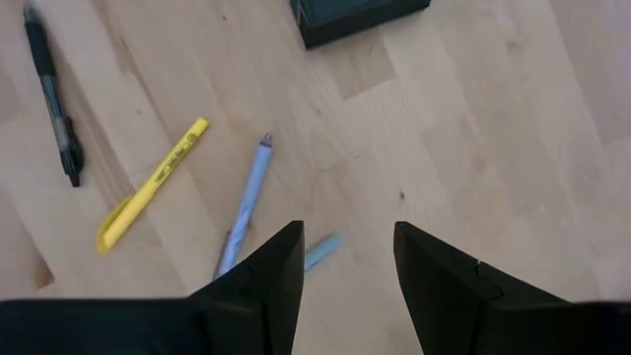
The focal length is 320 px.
What's the distance from my viewpoint to the point at (90, 88)? Answer in a sentence.
It's roughly 252mm from the lens.
Depth to the yellow pen at (149, 185), please. Tell me briefly.
Somewhere near 252mm.
Estimate the distance between the camera and the point at (503, 31). Answer in a sentence.
That's 261mm.
From where this photo was taken, how far away is the point at (318, 248)? Answer in a sentence.
It's roughly 267mm from the lens.
How far does the camera sit from the point at (156, 281)? Tell me briefly.
267mm.
Is the point at (482, 64) out past 100mm from the camera? Yes or no?
Yes
